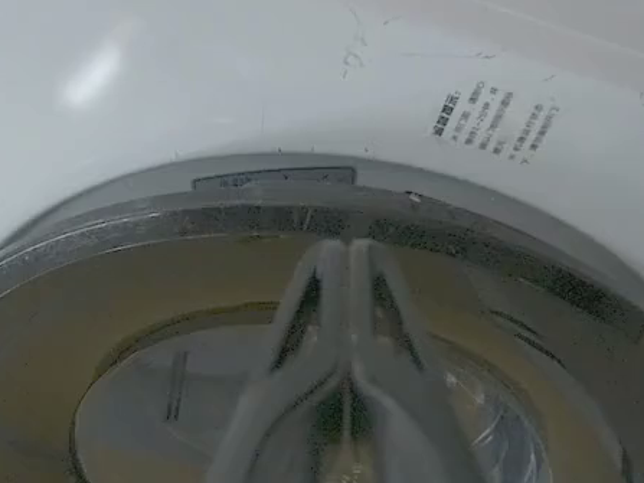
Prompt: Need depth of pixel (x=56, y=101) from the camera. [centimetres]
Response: 30.8

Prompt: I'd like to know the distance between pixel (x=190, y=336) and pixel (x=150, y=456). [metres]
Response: 0.131

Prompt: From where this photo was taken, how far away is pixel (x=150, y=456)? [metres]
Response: 0.483

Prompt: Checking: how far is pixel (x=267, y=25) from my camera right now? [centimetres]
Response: 27.8

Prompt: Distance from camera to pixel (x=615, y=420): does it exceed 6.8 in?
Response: yes

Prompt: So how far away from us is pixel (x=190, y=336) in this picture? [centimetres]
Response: 40.0

